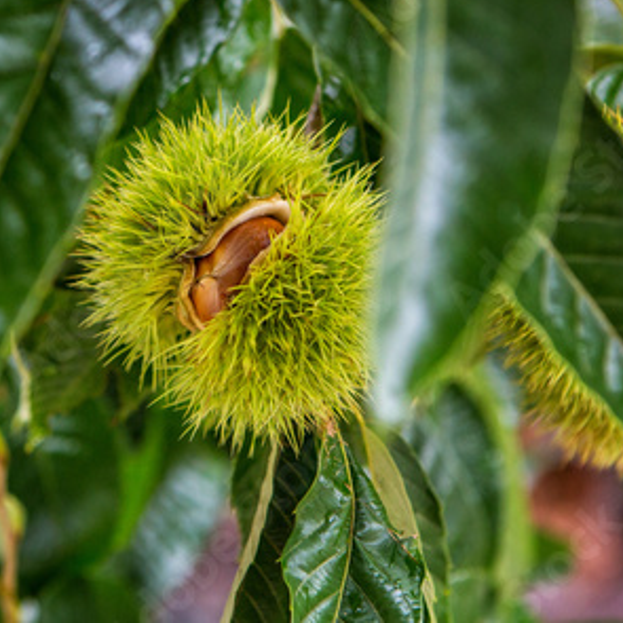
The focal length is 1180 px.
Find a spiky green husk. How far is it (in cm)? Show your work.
Pixel: (279, 296)
Endpoints: (165, 123), (305, 427)
Size in pixels = √((305 − 165)² + (427 − 123)²) = 335 px
Actual size ≈ 7.8 cm
Distance from the camera = focal length × actual size / size in pixels = 1180 × 7.8 / 335 = 27.5 cm
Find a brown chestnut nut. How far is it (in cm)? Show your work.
Pixel: (229, 265)
Endpoints: (195, 309), (267, 218)
Size in pixels = √((267 − 195)² + (309 − 218)²) = 116 px
Actual size ≈ 2.7 cm
Distance from the camera = focal length × actual size / size in pixels = 1180 × 2.7 / 116 = 27.5 cm
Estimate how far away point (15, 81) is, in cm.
21.1
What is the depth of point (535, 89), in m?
0.175
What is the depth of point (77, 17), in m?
0.218
